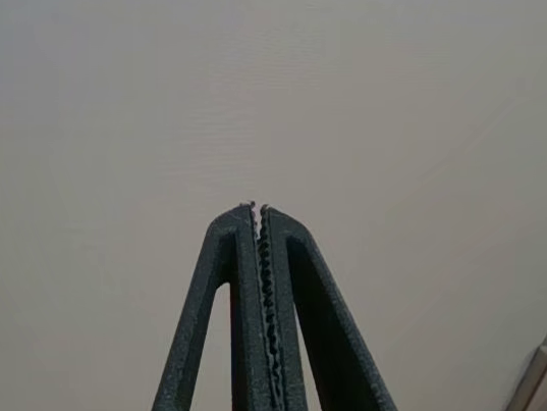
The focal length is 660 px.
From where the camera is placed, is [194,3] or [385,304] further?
[385,304]

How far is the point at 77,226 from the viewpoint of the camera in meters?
0.58

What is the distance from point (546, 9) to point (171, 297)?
0.40 m

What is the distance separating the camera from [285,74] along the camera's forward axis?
1.741 ft

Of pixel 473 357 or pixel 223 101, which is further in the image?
pixel 473 357

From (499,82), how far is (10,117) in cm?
39.3

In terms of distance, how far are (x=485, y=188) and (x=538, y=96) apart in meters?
0.09

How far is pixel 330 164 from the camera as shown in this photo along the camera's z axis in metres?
0.58

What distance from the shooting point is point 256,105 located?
541mm

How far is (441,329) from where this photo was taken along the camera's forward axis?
70.1 cm

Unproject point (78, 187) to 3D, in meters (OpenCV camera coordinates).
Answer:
(-0.171, -0.016, 0.559)

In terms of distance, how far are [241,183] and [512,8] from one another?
245mm

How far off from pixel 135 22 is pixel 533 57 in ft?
1.01

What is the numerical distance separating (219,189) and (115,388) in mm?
271

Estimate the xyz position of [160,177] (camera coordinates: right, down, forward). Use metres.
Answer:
(-0.100, -0.023, 0.564)

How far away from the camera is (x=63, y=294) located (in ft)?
2.02

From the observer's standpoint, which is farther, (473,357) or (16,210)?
(473,357)

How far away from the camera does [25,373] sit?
0.66 m

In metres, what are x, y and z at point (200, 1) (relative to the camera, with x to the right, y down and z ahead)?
(-0.056, -0.149, 0.493)

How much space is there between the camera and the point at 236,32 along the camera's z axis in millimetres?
508

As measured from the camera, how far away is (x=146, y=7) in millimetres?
490
